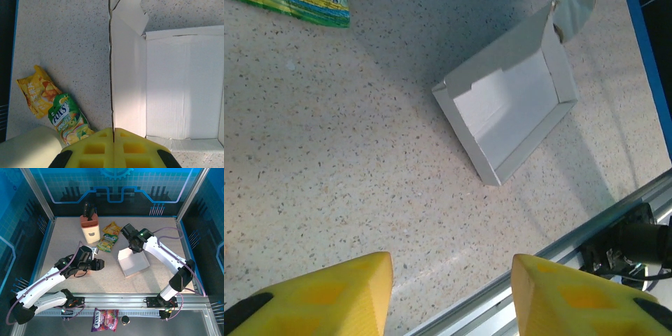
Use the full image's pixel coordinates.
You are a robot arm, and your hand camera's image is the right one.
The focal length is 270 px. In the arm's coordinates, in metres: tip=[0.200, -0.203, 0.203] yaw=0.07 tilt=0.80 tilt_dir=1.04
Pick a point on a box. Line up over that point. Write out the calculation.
Box: at (511, 112)
Going straight down, the gripper lands at: (351, 230)
Offset right in the image ≈ 0.200 m
Offset up in the image ≈ 0.152 m
Image right, in the arm's axes = (cos(yaw), sin(yaw)) = (cos(0.07), sin(0.07)) = (0.998, 0.070)
Image up, in the arm's axes = (-sin(yaw), cos(yaw)) = (-0.070, 0.998)
Move = offset right × image right + offset up × image up = 0.200 × (0.998, 0.070) + 0.152 × (-0.070, 0.998) = (0.189, 0.166) m
Goal = tip + move = (0.200, -0.203) + (0.189, 0.166) = (0.389, -0.037) m
Distance to move = √(0.189² + 0.166²) = 0.252 m
Lined up already (within 0.02 m)? 0.252 ≥ 0.02, so no
